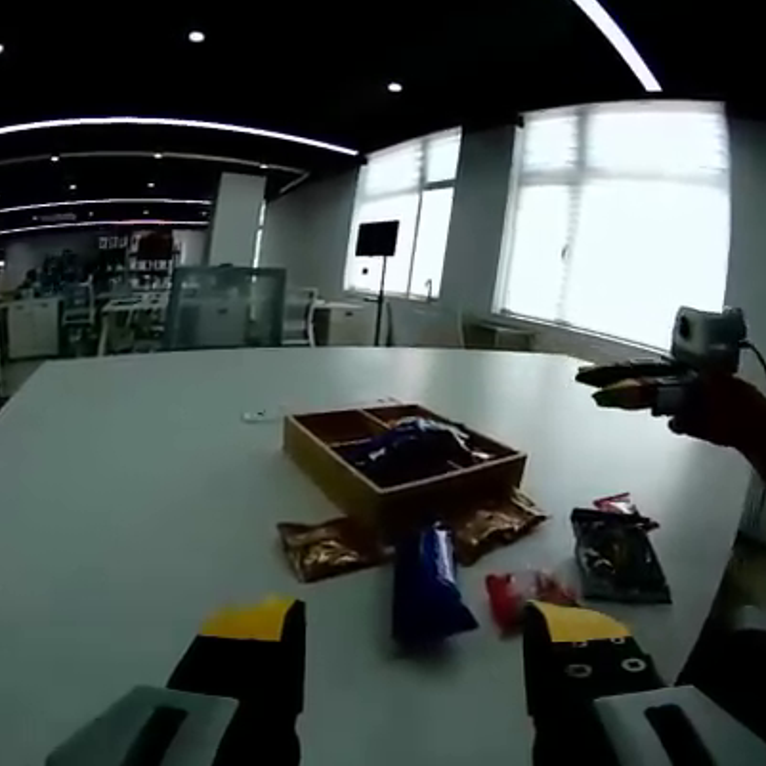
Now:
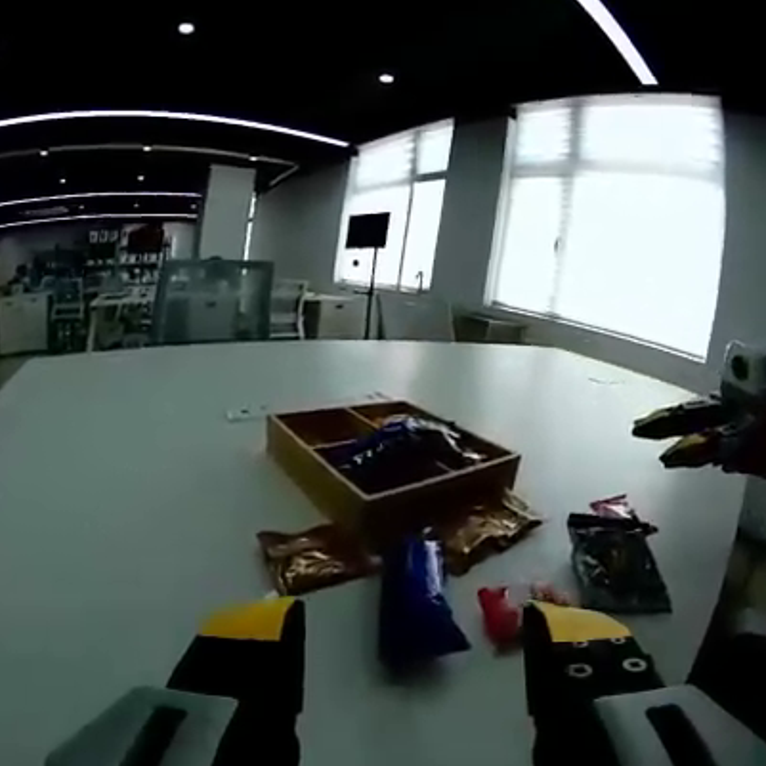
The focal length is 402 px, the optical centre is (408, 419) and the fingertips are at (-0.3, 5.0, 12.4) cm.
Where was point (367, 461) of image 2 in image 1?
[381, 458]
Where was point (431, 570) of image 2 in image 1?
[441, 554]
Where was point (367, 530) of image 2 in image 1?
[381, 522]
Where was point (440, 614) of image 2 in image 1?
[450, 596]
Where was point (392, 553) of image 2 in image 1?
[405, 543]
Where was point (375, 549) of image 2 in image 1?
[388, 540]
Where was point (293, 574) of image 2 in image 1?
[311, 561]
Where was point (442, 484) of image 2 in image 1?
[452, 480]
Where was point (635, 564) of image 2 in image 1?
[636, 557]
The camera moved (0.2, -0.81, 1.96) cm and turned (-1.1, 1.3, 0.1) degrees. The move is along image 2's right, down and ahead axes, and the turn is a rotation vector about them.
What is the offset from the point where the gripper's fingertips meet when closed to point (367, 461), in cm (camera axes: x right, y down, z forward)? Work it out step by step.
Same point in image 1: (381, 458)
Lens distortion: small
Without the rotation = (381, 458) rotated by (1.1, -1.3, -0.1) degrees = (372, 450)
Disparity in y = 450 − 461 = -11 px
Pixels from centre = 450 − 419 = 31 px
Depth = (focal length × move down − pixels from centre × move ahead) / disparity = (402 × (-0.81) − 31 × 1.96) / (-11) = (-325.62 − 60.76) / (-11) = -386.38 / (-11) = 35.1 cm
Right of the camera = (x − centre x) × depth / focal length = (367 − 408) × 35.1 / 402 = -3.6 cm
Down from the camera = (y − centre y) × depth / focal length = (461 − 419) × 35.1 / 402 = 3.7 cm
Offset = (right, down, depth) − fingertips = (-3.6, 3.7, 35.1) − (-0.3, 5.0, 12.4) = (-3.3, -1.3, 22.7) cm
Is that point where the fingertips would close? no
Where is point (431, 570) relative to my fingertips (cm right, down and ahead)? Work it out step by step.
Same point in image 1: (441, 554)
Lens distortion: small
Without the rotation = (441, 554) rotated by (1.1, -1.3, -0.1) degrees = (432, 545)
Disparity in y = 545 − 570 = -25 px
Pixels from centre = 545 − 419 = 126 px
Depth = (focal length × move down − pixels from centre × move ahead) / disparity = (402 × (-0.81) − 126 × 1.96) / (-25) = (-325.62 − 246.96) / (-25) = -572.58 / (-25) = 22.9 cm
Right of the camera ≈ 1.4 cm
Down from the camera ≈ 9.0 cm
Offset = (right, down, depth) − fingertips = (1.4, 9.0, 22.9) − (-0.3, 5.0, 12.4) = (1.7, 4.0, 10.5) cm
Is that point where the fingertips would close? no
